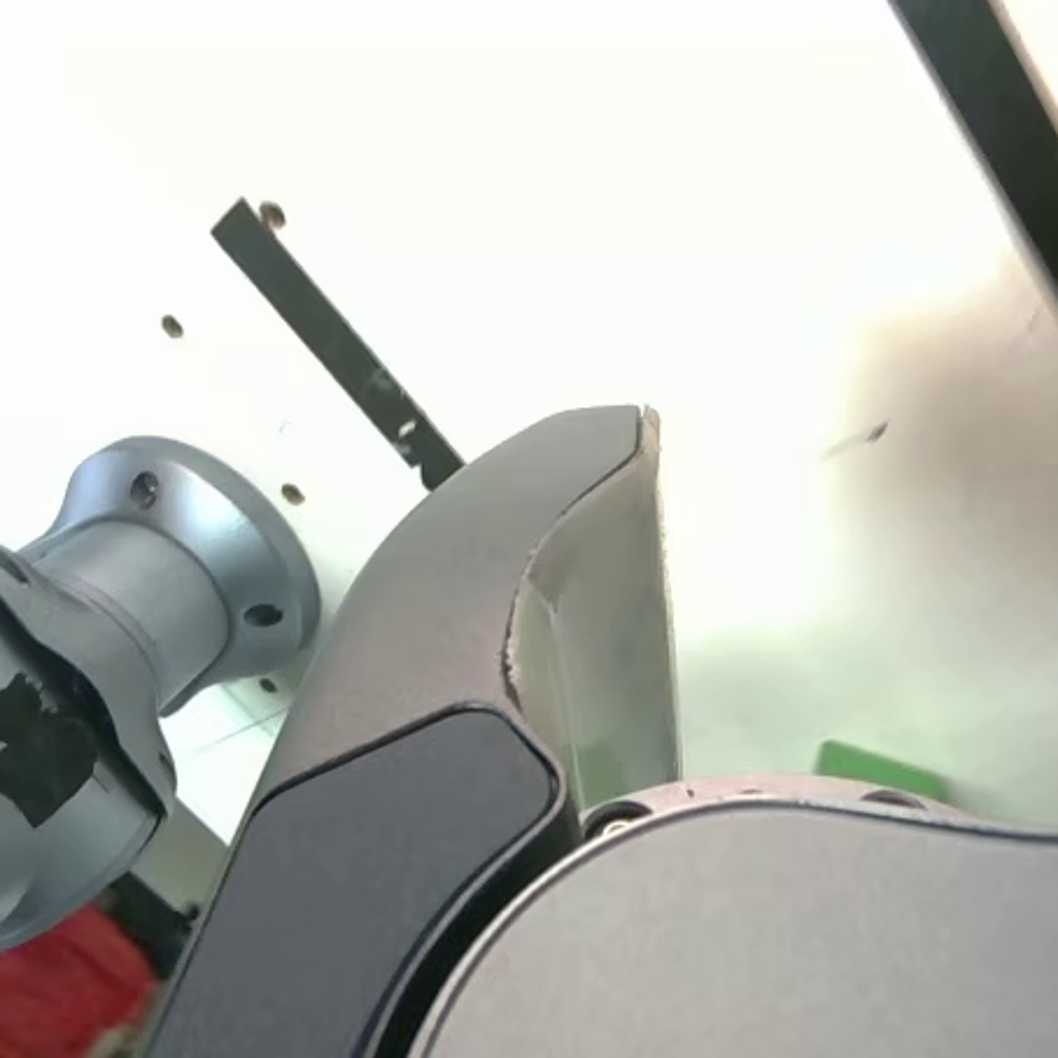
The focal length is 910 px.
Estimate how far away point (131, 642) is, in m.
0.30
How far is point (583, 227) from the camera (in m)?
0.23
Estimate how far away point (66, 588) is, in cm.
29.3
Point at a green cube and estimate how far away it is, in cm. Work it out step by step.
Position in the image: (872, 763)
Endpoints: (816, 755), (952, 785)
Apparent size = √((952 − 816)² + (785 − 755)²) = 139 px
True size ≈ 4.5 cm
Distance = focal length × true size / apparent size = 910 × 4.5 / 139 = 29.5 cm
